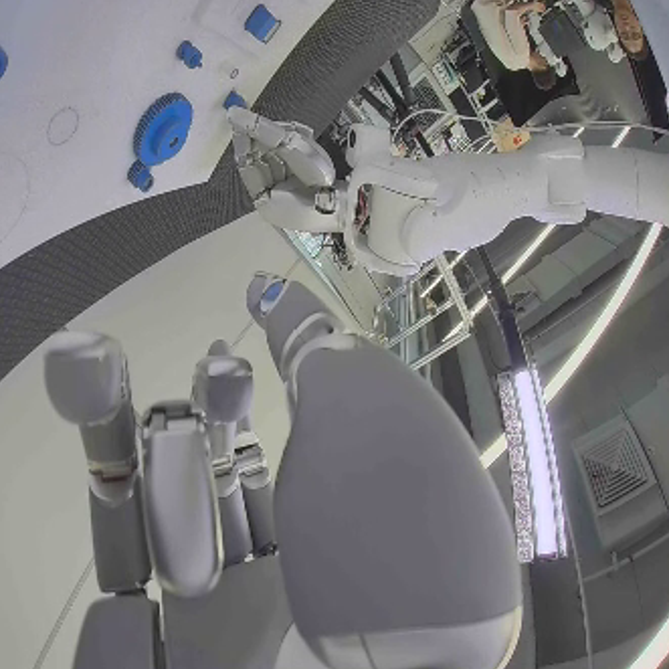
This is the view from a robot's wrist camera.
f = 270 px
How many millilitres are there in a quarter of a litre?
250 millilitres
Which has the larger depth value, the spot at (542, 421) or the spot at (85, 235)?
Probably the spot at (542, 421).
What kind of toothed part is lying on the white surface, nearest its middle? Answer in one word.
Gear
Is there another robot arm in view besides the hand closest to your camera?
Yes, another white robot arm with a hand is in view.
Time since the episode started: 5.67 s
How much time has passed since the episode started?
5.67 seconds have passed since the episode started.
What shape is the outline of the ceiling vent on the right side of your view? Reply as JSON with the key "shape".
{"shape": "square"}
